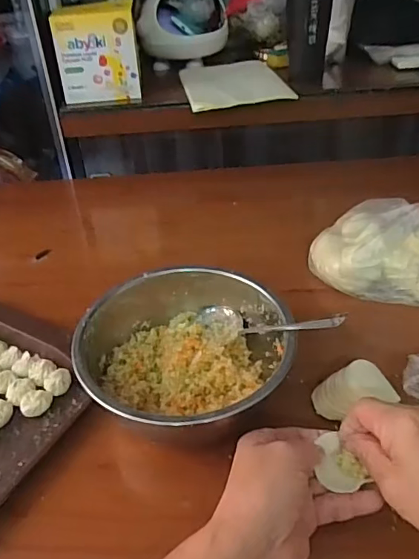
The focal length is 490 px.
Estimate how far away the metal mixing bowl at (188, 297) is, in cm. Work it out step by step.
Edge pixels: (71, 347), (295, 346)
Actual span: about 20.6 cm
Span in the image = sqrt((295 - 71)^2 + (347 - 346)^2) = 224 px
Distance = focal length * actual span / span in the image = 490 * 20.6 / 224 = 45.1 cm
